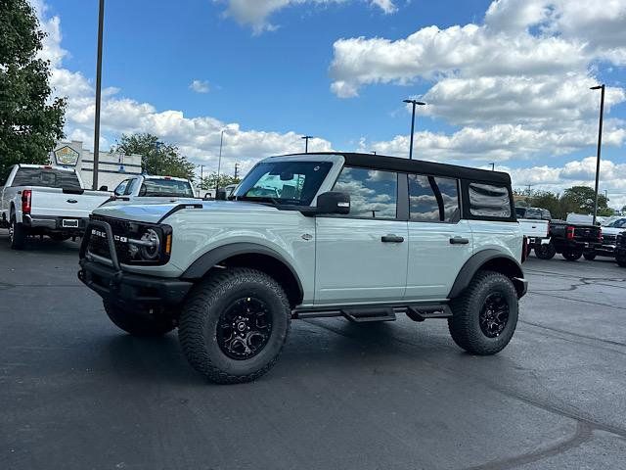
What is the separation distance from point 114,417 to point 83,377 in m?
0.92

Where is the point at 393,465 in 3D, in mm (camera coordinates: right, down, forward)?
(469, 1340, 3404)

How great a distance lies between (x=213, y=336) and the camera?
446 cm

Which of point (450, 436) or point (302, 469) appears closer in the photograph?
point (302, 469)

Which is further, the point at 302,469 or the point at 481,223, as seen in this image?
the point at 481,223

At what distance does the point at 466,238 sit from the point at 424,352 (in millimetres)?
1288

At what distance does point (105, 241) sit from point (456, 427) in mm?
3138

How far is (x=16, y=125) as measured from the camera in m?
18.3

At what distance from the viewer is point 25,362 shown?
4.93 meters

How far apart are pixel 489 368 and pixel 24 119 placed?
56.1ft

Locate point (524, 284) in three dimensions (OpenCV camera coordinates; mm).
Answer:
(2386, 557, 6594)

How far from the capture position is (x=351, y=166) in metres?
5.44

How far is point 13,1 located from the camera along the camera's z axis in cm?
1744

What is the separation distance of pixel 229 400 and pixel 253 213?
1466mm

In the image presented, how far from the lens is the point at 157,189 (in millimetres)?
14945

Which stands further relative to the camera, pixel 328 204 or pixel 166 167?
pixel 166 167

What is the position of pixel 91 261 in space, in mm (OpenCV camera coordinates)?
(-1955, 237, 5164)

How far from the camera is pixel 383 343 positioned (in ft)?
21.4

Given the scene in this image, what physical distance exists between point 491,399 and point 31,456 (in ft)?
11.0

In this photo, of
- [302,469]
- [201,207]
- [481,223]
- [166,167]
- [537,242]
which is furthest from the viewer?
[166,167]

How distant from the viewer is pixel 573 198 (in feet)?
248

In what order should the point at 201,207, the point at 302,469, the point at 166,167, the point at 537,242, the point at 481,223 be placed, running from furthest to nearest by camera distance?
the point at 166,167 → the point at 537,242 → the point at 481,223 → the point at 201,207 → the point at 302,469

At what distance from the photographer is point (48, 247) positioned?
14586mm
